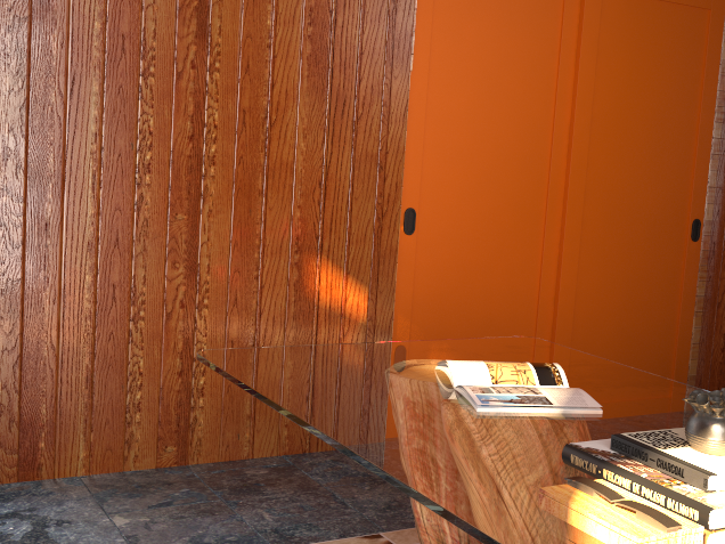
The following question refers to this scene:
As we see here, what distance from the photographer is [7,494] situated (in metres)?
3.37

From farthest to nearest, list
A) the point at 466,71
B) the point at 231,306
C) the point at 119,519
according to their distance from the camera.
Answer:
1. the point at 466,71
2. the point at 231,306
3. the point at 119,519

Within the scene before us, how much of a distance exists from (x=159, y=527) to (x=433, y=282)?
5.25 ft

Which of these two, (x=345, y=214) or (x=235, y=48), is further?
(x=345, y=214)

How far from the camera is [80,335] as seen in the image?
11.5 ft

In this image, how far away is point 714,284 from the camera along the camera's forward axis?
4.88 meters

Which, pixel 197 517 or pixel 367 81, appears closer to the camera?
pixel 197 517

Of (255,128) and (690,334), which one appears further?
(690,334)

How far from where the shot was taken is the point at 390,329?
4.09 meters

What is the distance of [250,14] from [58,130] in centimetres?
79

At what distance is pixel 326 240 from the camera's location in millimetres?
3904

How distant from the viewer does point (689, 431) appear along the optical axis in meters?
1.80

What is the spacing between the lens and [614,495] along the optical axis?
1.61 meters

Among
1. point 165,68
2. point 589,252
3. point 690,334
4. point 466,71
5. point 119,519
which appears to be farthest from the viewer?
point 690,334

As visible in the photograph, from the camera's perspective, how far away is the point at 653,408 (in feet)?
7.83

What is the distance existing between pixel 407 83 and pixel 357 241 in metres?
0.65

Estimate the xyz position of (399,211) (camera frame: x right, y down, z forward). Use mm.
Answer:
(149, -242, 4037)

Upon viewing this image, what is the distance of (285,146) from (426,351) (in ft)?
3.95

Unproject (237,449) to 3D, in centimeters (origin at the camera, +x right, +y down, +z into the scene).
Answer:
(-47, 67, 385)

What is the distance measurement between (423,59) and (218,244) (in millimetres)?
1128

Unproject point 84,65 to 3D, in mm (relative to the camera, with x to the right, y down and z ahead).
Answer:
(-919, -684, 3394)

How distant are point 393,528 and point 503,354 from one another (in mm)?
729

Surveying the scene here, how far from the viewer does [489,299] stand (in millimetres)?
4378
